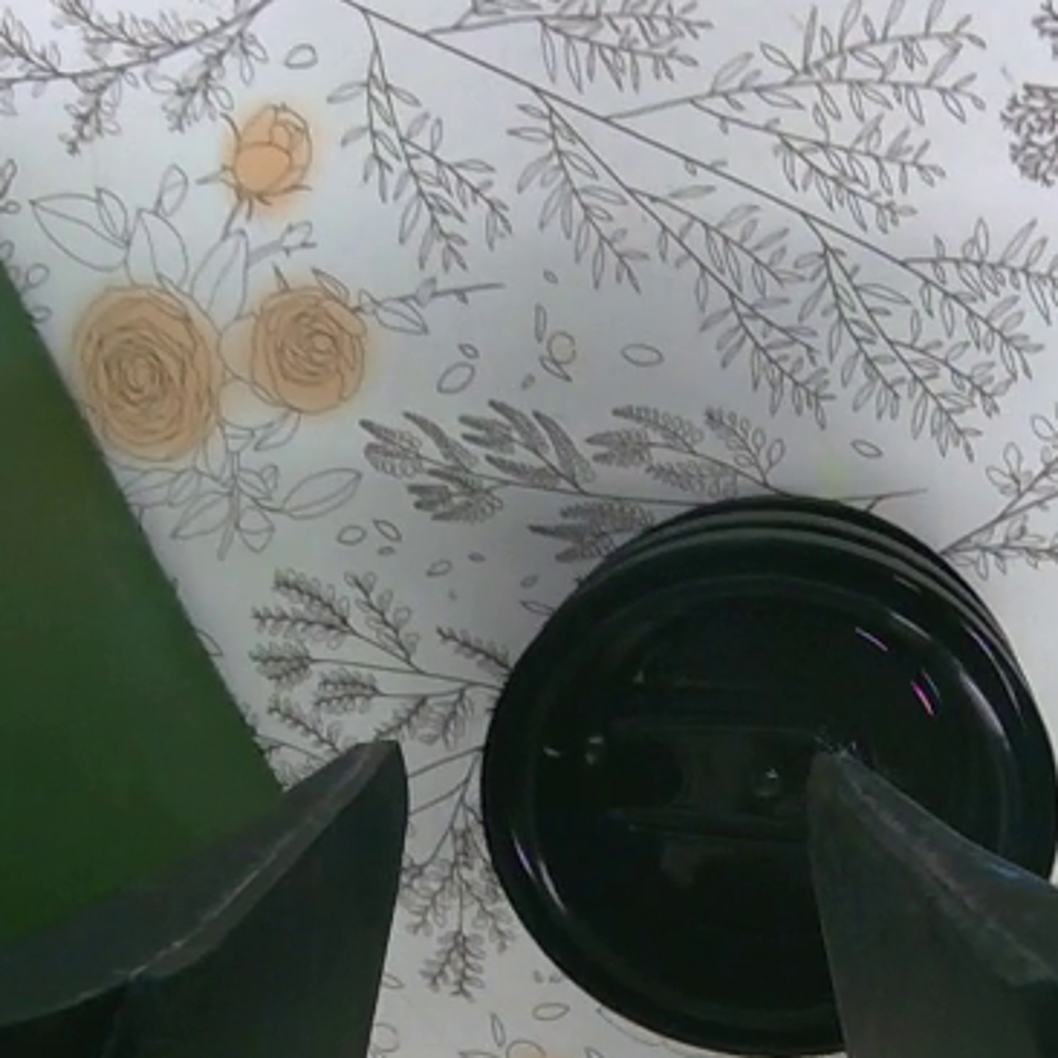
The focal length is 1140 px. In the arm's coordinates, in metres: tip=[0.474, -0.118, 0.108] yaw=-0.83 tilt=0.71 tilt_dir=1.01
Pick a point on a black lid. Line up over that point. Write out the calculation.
Black lid: at (767, 634)
Where the gripper would land: (657, 705)
Error right in the picture ≈ 0.017 m
Error up in the picture ≈ 0.013 m
Picture right, in the arm's axes = (cos(yaw), sin(yaw)) = (cos(-0.83), sin(-0.83)) = (0.675, -0.738)
Picture up, in the arm's axes = (-sin(yaw), cos(yaw)) = (0.738, 0.675)
Move = error right × picture right + error up × picture up = 0.017 × (0.675, -0.738) + 0.013 × (0.738, 0.675) = (0.021, -0.004) m
New position = tip + move = (0.474, -0.118) + (0.021, -0.004) = (0.495, -0.122) m
Length of the move = √(0.021² + (-0.004)²) = 0.021 m
Lined up to begin with (within 0.02 m)? 0.021 ≥ 0.02, so no
